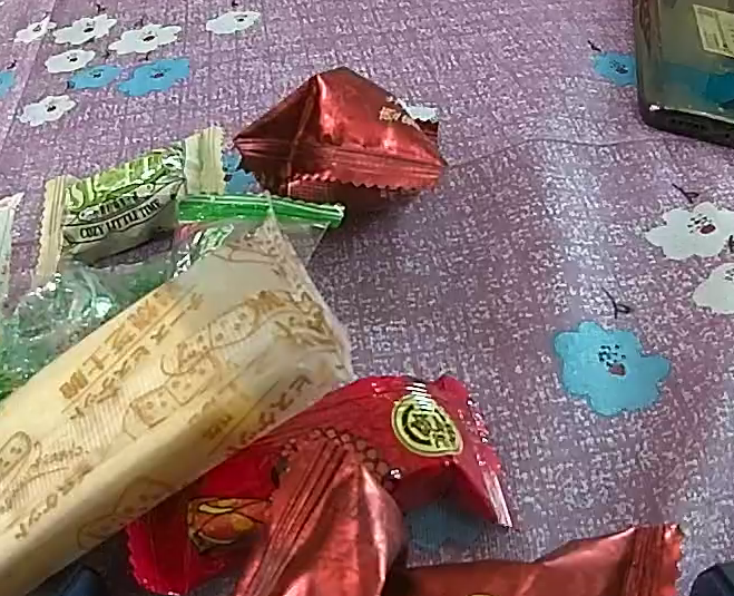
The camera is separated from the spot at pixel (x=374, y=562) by 8.6 centimetres.
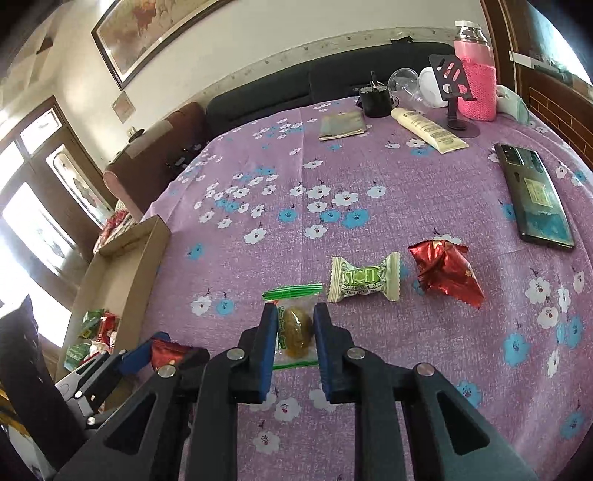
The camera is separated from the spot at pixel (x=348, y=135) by 32.8 centimetres.
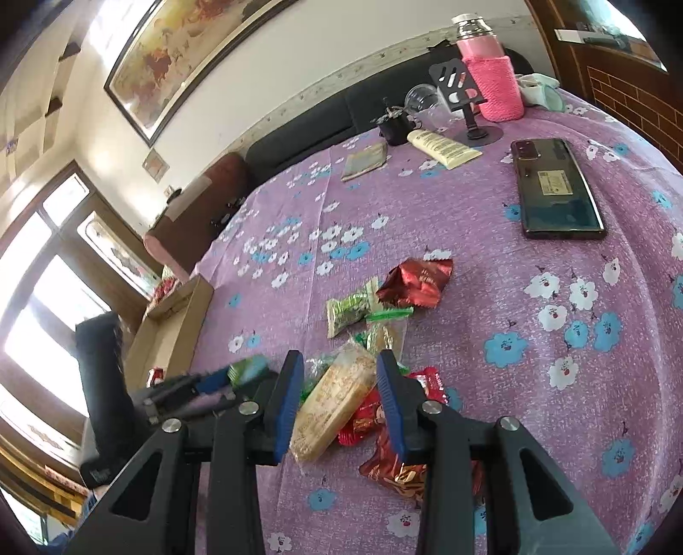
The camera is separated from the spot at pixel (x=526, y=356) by 12.0 centimetres.
